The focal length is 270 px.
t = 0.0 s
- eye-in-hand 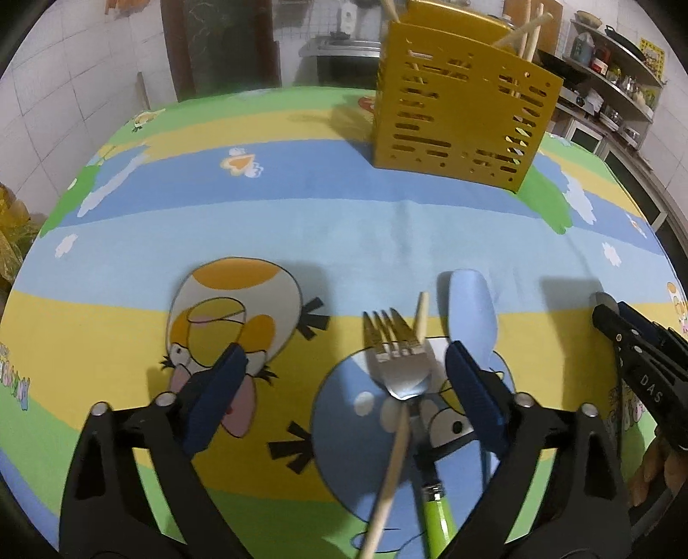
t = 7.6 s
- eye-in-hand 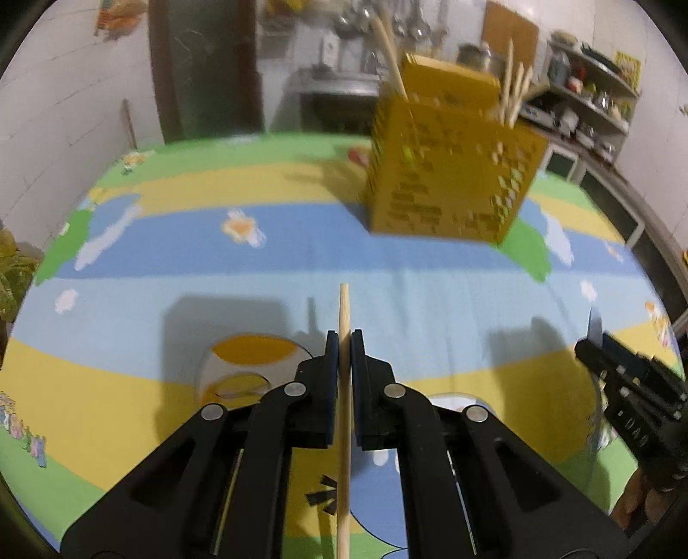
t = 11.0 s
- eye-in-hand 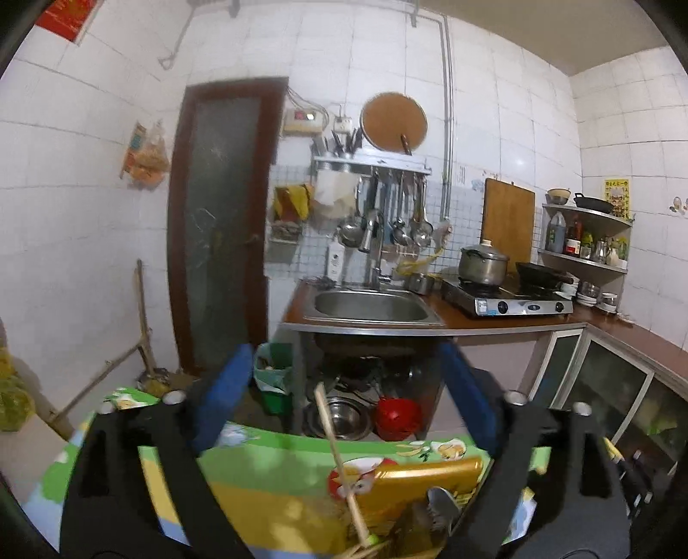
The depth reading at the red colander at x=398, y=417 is 109 cm.
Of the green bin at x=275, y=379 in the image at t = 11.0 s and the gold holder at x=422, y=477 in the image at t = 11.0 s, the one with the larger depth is the green bin.
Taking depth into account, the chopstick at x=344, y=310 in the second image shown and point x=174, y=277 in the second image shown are 16 cm apart.
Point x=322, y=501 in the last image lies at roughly 26 cm from the camera.
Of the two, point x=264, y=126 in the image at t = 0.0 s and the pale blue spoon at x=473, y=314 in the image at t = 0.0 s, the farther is point x=264, y=126 in the image at t = 0.0 s.
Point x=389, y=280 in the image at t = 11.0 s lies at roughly 137 cm from the camera.
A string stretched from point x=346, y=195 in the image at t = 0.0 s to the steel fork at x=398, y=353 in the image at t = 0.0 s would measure 12 cm.
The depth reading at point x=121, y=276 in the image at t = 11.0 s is 114 cm.
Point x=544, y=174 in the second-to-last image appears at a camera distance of 44 cm.
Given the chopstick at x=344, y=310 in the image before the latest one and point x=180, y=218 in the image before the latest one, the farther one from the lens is point x=180, y=218 in the image before the latest one.
